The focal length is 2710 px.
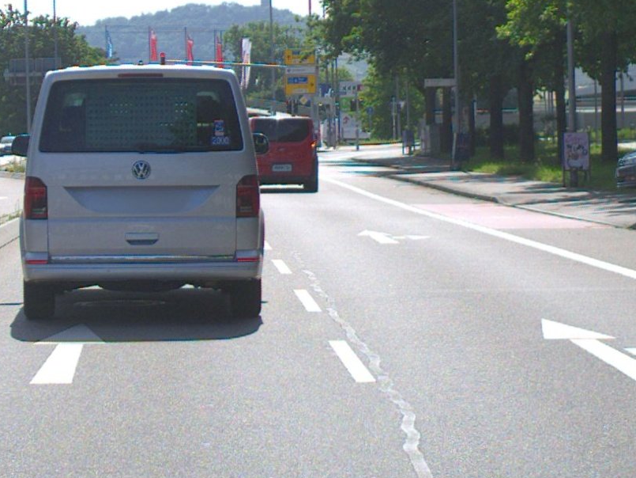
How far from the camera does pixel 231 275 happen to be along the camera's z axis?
770 inches

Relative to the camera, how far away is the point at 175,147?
64.2 feet

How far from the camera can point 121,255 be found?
19545mm

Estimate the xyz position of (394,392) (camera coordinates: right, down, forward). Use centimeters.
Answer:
(42, 84, 1490)

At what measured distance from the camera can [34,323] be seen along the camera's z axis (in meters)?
20.2

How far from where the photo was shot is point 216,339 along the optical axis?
1862cm

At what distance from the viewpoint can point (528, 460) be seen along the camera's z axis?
12211 mm

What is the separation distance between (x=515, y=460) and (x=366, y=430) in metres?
1.25

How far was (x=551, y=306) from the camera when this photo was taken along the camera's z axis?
2172cm

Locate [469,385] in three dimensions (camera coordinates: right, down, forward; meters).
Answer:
(0.87, 0.82, 15.52)

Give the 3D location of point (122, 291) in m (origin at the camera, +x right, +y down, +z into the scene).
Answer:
(-1.43, 0.38, 19.70)

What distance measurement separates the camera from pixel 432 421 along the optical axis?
536 inches

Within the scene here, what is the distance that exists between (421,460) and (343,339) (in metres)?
6.45

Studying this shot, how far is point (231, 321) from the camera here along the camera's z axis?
2020 centimetres

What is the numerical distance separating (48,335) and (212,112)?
2.01 m

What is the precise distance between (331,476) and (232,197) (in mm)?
8237
